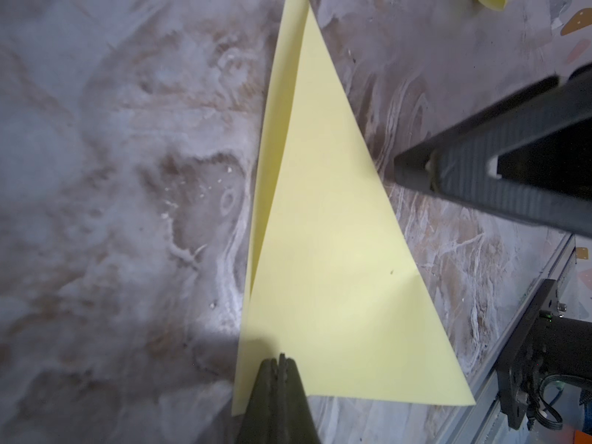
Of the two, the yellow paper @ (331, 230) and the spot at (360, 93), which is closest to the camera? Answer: yellow paper @ (331, 230)
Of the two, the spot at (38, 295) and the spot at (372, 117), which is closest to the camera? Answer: spot at (38, 295)
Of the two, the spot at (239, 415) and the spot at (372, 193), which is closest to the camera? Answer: spot at (239, 415)
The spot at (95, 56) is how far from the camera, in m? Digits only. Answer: 0.07
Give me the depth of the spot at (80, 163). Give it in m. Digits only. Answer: 0.06
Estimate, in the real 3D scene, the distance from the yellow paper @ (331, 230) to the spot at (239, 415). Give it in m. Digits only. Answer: 0.08
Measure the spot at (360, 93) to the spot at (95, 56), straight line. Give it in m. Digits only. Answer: 0.11
